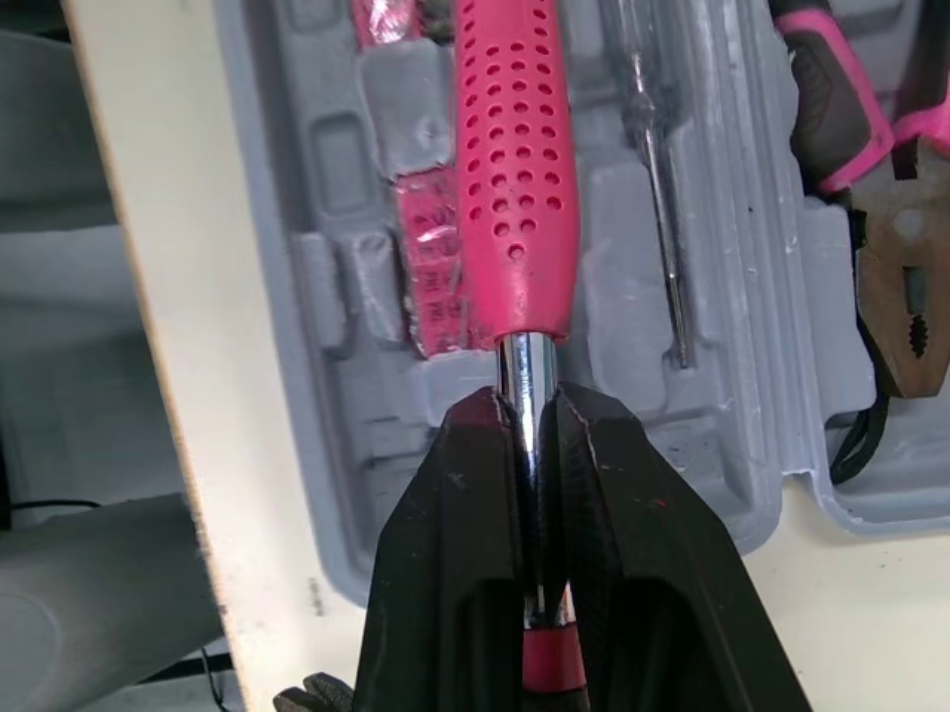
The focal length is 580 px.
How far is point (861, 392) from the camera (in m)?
0.139
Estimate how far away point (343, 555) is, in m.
0.148
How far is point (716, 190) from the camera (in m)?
0.135
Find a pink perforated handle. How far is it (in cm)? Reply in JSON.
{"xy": [520, 229], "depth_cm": 9.2}
